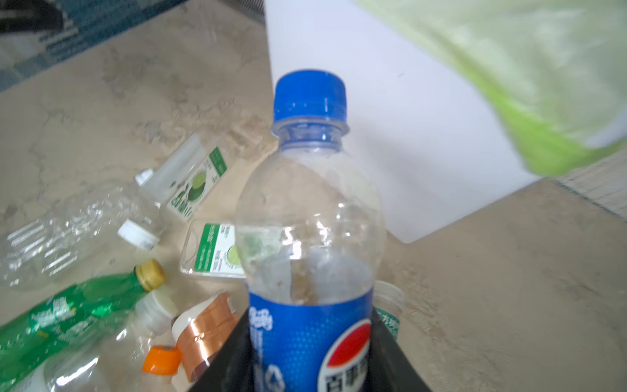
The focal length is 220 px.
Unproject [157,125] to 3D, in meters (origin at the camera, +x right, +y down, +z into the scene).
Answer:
(-0.255, -0.106, 0.369)

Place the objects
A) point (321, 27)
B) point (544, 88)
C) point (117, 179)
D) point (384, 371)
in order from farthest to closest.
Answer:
point (117, 179)
point (321, 27)
point (544, 88)
point (384, 371)

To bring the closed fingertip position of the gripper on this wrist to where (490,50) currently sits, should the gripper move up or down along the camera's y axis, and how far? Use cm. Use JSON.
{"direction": "up", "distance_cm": 12.4}

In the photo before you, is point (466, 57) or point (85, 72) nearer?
point (466, 57)

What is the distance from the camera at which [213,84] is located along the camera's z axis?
0.422 m

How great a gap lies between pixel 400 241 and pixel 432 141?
0.575ft

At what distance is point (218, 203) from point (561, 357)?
48.3 centimetres

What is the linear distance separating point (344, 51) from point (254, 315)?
0.192 metres

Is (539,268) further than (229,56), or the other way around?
(229,56)

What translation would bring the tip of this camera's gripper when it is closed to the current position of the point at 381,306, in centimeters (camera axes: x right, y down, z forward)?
(7.9, 6.5, 14.6)

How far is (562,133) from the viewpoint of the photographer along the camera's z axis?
0.403 feet

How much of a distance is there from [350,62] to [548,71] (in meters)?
0.123

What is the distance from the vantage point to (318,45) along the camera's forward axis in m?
0.197

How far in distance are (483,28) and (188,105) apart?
1.376ft

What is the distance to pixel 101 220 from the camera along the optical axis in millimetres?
257

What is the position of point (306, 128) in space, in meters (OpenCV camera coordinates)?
(-0.001, -0.020, 0.075)

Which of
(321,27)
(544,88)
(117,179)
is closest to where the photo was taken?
(544,88)

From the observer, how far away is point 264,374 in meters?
0.066

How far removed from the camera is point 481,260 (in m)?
0.318

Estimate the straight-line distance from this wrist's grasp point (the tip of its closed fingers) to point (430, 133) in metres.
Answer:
0.161

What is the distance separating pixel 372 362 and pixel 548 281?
402 millimetres

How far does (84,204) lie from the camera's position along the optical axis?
0.245 metres

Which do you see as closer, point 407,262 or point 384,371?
point 384,371

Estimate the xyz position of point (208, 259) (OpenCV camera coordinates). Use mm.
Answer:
(-114, 70, 248)

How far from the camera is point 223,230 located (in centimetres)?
26.6

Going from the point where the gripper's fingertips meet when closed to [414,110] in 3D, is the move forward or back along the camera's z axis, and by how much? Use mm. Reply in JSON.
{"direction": "forward", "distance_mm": 81}

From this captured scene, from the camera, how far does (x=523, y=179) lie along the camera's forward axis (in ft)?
0.512
